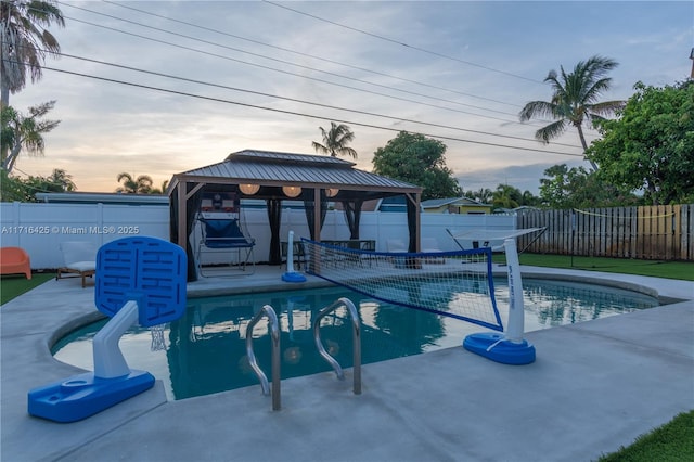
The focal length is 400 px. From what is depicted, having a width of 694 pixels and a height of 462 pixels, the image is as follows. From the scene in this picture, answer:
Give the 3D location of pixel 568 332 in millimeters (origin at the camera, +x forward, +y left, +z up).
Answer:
(4484, -2485, -1136)

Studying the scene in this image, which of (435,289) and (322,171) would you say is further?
(322,171)

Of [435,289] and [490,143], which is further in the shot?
[490,143]

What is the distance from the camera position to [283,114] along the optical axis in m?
13.8

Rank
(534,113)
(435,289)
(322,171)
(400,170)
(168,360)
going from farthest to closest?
(400,170) → (534,113) → (322,171) → (435,289) → (168,360)

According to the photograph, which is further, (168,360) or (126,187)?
(126,187)

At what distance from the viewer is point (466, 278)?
10672 mm

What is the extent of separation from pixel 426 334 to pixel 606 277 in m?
6.13

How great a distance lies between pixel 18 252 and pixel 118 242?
27.6 ft

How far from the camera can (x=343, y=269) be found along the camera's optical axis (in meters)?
10.8

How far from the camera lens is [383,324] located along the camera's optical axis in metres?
5.92

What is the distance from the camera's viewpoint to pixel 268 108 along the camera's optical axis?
12828mm

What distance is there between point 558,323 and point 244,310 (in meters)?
4.95

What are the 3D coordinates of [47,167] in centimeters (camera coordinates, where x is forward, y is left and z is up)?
(2753, 2063, 436)

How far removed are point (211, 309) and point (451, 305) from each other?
4.24m

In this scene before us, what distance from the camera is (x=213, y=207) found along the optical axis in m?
11.2

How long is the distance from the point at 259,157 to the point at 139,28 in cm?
482

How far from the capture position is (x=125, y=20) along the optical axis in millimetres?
10609

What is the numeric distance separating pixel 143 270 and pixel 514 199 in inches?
1538

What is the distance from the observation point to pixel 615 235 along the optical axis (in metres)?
14.0

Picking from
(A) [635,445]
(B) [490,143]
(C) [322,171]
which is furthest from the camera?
(B) [490,143]

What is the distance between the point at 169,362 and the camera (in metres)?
4.21

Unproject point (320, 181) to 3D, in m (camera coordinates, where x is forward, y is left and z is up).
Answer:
(10.25, 0.68, 1.26)
